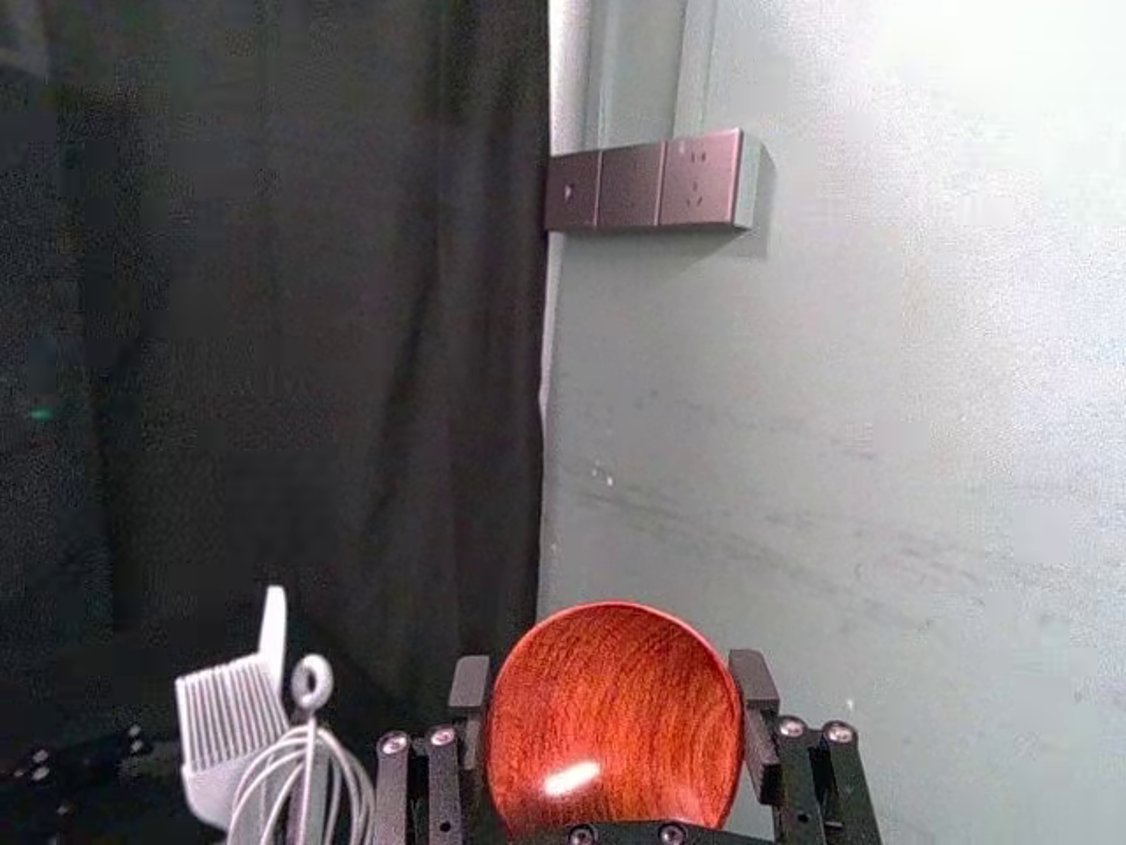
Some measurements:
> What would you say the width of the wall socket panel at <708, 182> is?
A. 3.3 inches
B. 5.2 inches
A
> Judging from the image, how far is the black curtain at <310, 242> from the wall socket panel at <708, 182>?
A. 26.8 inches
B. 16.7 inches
B
